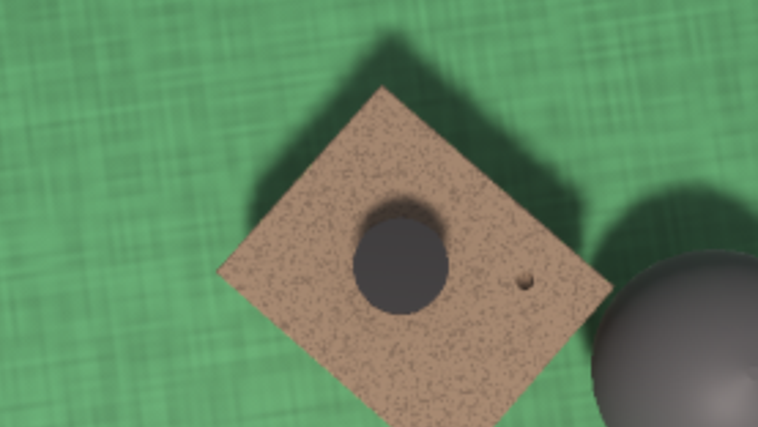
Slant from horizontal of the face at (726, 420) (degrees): 24
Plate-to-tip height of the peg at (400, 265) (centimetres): 1.3
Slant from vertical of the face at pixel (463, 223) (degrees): 90
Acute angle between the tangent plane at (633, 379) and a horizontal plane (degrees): 55
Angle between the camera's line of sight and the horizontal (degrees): 83
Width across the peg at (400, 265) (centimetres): 2.4
